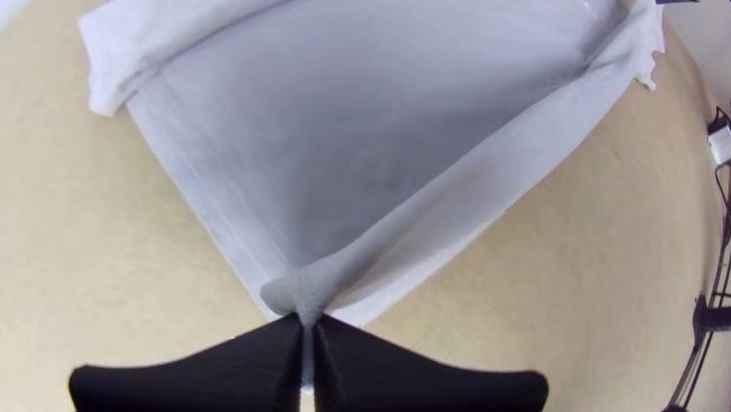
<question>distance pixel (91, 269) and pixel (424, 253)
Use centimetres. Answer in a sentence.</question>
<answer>The segment joining pixel (91, 269) and pixel (424, 253) has a length of 19.1 cm.</answer>
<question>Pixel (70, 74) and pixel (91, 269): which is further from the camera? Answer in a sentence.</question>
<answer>Of the pair pixel (70, 74) and pixel (91, 269), the one farther out is pixel (70, 74).</answer>
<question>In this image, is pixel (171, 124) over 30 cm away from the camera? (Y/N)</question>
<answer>N</answer>
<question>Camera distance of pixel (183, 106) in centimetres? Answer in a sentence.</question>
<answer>Judging by eye, pixel (183, 106) is 18.2 cm from the camera.</answer>
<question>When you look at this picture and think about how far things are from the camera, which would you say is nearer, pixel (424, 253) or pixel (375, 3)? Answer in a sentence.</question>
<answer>Of pixel (424, 253) and pixel (375, 3), nearest the camera position is pixel (424, 253).</answer>
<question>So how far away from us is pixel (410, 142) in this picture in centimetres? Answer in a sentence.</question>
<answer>The depth at pixel (410, 142) is 20.1 cm.</answer>
